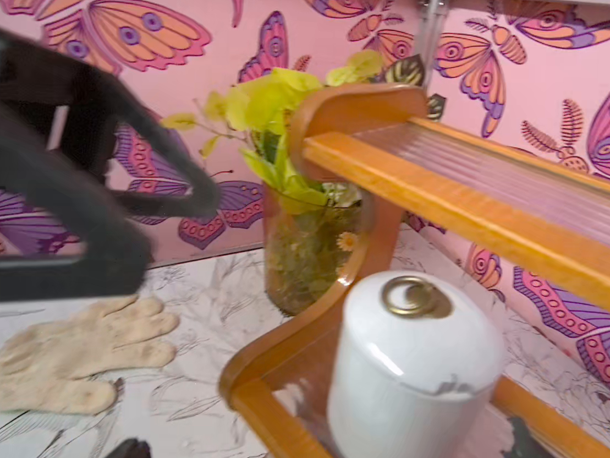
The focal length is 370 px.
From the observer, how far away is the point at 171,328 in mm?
459

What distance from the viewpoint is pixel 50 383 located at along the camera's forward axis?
14.81 inches

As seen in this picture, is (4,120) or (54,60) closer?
(4,120)

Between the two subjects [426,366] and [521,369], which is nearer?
[426,366]

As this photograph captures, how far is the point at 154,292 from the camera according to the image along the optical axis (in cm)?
51.4

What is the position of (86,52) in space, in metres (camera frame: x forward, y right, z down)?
(0.478, -0.264, -0.199)

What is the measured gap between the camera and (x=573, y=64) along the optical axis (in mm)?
469

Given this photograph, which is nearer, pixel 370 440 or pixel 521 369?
pixel 370 440

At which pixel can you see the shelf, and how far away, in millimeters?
(549, 243), 109 millimeters

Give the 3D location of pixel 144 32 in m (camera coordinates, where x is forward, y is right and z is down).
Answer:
(0.495, -0.201, -0.230)

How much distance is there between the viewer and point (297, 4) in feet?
1.831

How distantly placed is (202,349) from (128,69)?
1.140 ft

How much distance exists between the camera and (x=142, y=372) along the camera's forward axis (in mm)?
406

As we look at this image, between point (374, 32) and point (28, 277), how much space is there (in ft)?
2.136

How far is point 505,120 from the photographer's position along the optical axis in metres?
0.558

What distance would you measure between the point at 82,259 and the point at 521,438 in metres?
0.114

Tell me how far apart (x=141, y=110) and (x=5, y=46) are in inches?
2.21

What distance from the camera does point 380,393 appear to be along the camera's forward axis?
0.151m
